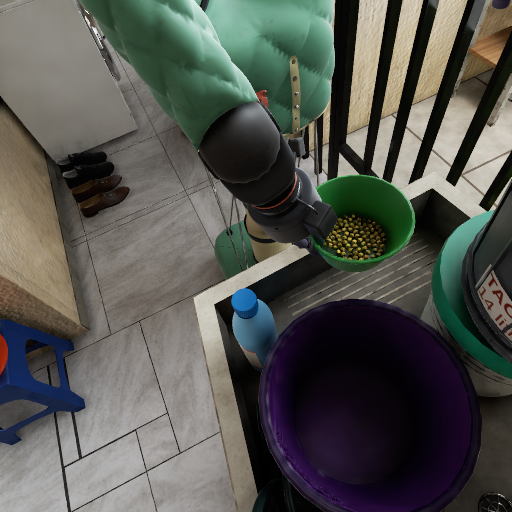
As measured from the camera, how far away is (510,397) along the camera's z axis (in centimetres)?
62.7

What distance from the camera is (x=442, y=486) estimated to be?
1.411 ft

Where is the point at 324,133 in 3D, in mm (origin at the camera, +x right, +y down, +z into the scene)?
(385, -689, 2046)

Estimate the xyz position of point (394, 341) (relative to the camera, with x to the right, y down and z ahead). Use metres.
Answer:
(0.222, 0.137, 0.582)

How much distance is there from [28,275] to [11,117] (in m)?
1.170

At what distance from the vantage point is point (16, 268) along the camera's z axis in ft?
4.371

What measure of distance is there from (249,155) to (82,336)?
165.4cm

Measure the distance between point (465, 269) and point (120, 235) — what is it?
180.8 centimetres

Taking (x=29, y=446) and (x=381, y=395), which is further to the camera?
(x=29, y=446)

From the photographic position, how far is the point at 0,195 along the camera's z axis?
4.843 ft

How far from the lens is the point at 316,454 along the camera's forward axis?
0.619 meters

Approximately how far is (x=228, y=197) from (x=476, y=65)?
168.6 cm

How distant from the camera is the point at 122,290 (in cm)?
178.8

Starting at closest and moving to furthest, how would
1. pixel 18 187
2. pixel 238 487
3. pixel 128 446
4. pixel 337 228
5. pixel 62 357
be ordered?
pixel 238 487 → pixel 337 228 → pixel 128 446 → pixel 62 357 → pixel 18 187

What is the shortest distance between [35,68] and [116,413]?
1.768 metres

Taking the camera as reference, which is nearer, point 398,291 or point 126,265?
point 398,291

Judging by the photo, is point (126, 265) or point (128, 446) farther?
point (126, 265)

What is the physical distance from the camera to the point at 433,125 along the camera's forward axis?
1.030 meters

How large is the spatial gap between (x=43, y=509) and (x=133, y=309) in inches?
31.83

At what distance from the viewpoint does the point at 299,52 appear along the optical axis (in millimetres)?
685

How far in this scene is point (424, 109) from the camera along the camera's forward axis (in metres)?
2.151

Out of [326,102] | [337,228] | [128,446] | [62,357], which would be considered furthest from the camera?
[62,357]

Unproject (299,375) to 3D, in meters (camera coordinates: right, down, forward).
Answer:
(0.078, 0.214, 0.652)
